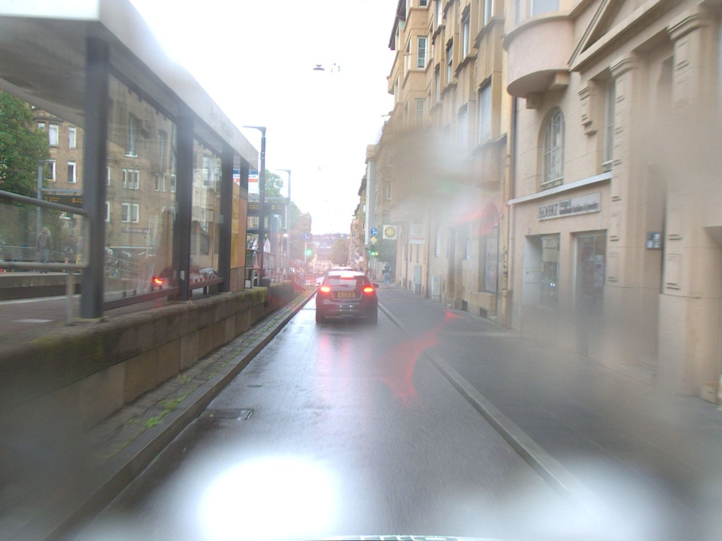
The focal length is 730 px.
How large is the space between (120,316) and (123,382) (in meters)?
0.86

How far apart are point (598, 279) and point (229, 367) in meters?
6.67

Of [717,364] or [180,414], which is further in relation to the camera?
[717,364]

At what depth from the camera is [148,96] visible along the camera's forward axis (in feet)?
25.4

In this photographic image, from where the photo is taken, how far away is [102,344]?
580 centimetres

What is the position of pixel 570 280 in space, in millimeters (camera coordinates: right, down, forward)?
(4016, 178, 13948)

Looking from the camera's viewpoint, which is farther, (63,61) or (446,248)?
(446,248)

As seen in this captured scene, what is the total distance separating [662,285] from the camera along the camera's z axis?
1030 cm

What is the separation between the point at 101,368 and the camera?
5.75m

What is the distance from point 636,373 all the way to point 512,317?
8179mm

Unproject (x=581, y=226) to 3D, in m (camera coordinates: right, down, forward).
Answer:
(4.07, -0.78, 13.41)

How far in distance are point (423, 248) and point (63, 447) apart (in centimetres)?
3458

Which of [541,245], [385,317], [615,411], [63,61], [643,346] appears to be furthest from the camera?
[385,317]

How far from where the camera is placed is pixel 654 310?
35.3ft

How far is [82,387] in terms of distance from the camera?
5.60 metres

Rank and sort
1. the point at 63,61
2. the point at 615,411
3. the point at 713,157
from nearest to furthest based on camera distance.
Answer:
the point at 63,61 < the point at 615,411 < the point at 713,157

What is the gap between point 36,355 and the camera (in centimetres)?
452

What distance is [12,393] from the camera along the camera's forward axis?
13.7ft

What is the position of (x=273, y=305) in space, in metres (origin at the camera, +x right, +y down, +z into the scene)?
(-2.58, 0.98, 21.39)

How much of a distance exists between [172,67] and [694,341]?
683cm

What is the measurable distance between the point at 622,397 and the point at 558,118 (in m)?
8.25

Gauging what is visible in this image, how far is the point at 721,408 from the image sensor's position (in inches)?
313

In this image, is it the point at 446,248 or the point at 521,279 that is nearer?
the point at 521,279
